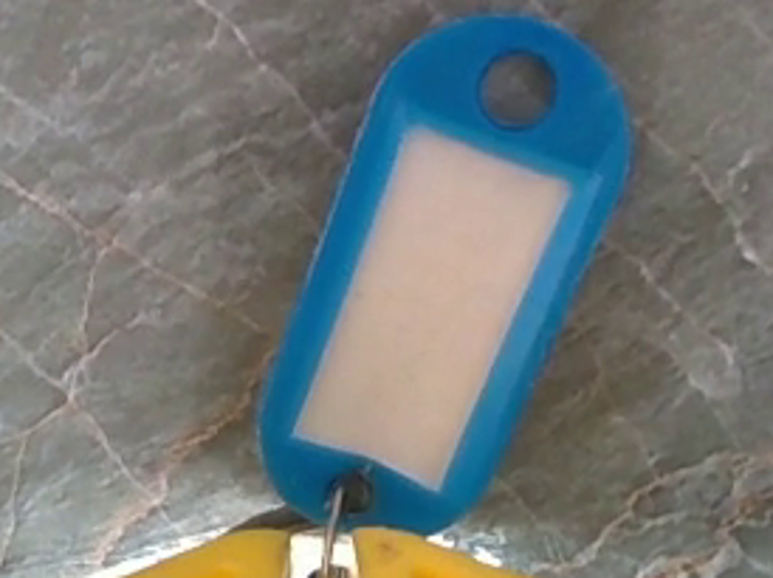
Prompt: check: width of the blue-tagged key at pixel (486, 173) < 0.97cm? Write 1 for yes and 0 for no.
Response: 0

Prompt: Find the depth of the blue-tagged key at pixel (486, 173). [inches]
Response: roughly 3.5in

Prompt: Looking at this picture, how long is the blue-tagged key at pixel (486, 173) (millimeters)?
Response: roughly 44mm

